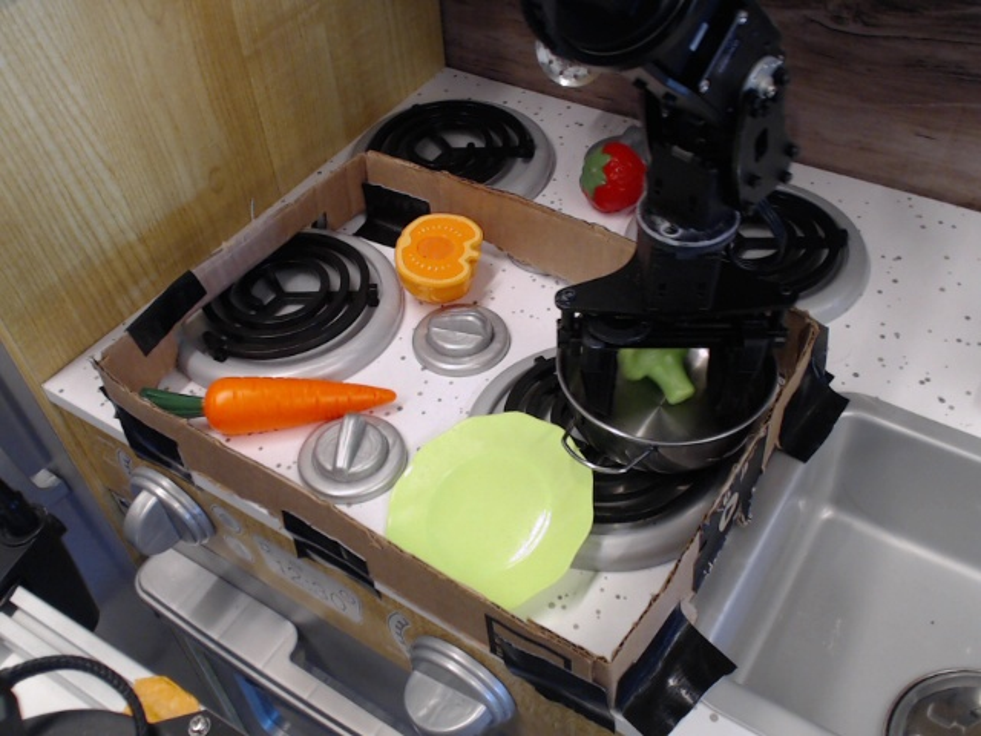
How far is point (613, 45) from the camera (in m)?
0.256
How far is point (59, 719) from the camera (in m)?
0.271
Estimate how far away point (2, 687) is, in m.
0.191
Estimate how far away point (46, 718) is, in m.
0.272
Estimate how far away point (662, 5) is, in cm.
25.1
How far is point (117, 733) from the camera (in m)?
0.267
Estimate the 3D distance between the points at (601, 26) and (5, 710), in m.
0.214
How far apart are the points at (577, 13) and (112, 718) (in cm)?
23.8
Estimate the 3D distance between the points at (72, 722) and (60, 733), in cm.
0.4
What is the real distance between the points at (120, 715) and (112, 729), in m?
0.004
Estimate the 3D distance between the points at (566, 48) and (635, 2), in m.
0.023
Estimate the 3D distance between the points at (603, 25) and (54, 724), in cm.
25.1
